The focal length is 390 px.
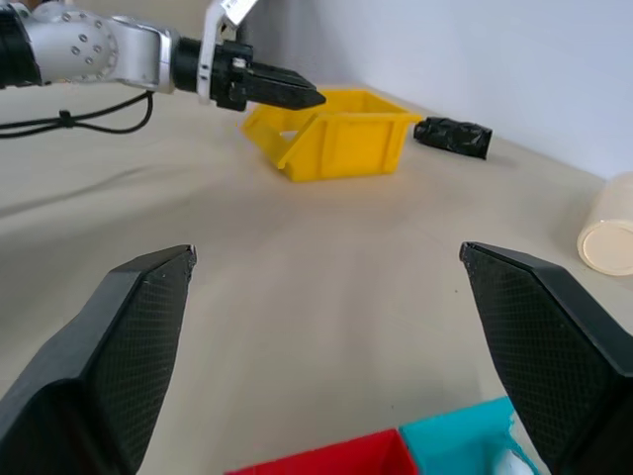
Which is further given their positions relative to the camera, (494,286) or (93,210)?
(93,210)

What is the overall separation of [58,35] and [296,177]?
23.8 centimetres

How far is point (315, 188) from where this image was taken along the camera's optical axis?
0.448m

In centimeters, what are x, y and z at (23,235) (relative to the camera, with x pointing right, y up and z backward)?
(-22.7, 0.1, -30.4)

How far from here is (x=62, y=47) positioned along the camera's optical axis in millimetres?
295

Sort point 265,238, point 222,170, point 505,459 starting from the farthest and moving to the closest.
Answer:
point 222,170 → point 265,238 → point 505,459

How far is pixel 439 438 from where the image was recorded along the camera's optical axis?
17.4 centimetres

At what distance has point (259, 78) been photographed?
354mm

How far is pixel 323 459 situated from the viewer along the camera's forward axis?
15.0cm

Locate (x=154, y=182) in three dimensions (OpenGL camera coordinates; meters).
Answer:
(-0.163, 0.056, -0.406)

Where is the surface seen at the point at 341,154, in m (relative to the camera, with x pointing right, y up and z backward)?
(0.034, 0.091, -0.438)

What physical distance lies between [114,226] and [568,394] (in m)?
0.341

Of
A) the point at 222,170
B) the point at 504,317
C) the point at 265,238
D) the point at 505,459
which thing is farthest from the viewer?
the point at 222,170

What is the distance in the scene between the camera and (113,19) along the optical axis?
1.037 ft

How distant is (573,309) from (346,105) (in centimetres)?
50.4

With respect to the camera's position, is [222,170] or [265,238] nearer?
[265,238]

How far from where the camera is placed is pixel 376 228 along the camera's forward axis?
38.5 centimetres

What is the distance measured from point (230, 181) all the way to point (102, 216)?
0.456ft

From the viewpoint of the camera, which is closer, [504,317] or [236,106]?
[504,317]

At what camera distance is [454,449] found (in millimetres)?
182

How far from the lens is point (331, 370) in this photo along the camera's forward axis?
0.753 ft

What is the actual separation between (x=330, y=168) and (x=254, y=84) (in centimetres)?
12.9
